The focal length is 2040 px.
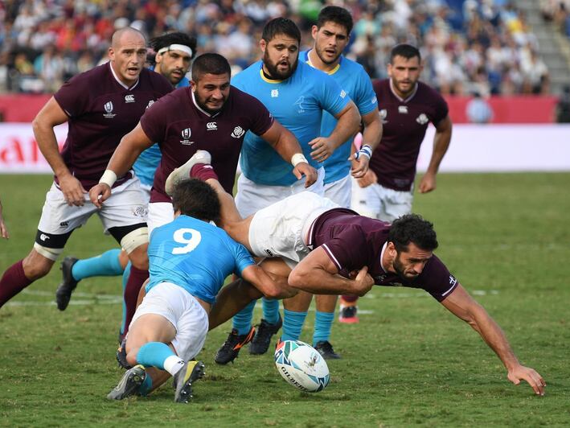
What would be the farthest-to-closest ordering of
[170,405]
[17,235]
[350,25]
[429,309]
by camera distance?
1. [17,235]
2. [429,309]
3. [350,25]
4. [170,405]

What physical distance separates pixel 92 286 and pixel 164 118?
992 centimetres

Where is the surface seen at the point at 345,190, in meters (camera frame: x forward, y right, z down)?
(18.09, 0.54, -0.21)

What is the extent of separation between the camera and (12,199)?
38.5 metres

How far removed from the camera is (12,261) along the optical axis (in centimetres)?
2623

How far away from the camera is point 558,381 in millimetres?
13768

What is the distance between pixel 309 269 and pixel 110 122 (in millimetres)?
4206

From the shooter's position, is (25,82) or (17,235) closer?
(17,235)

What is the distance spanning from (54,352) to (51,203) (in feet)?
3.98

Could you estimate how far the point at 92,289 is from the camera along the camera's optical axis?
23.9 meters

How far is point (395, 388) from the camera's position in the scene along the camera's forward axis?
44.1ft

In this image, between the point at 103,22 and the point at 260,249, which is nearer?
the point at 260,249

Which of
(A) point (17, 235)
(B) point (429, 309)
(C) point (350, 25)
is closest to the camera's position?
(C) point (350, 25)

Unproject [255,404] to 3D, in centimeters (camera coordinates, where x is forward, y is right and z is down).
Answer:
(1230, -18, 115)

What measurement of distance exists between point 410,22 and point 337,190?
44.9m

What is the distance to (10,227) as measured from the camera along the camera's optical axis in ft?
105

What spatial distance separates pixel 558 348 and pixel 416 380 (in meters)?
2.65

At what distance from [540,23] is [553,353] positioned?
54.4 metres

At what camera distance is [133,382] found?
1210 centimetres

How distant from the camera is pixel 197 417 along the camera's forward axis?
1142cm

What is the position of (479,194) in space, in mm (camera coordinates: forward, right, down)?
(41943, 4004, -405)

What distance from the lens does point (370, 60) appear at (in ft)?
183
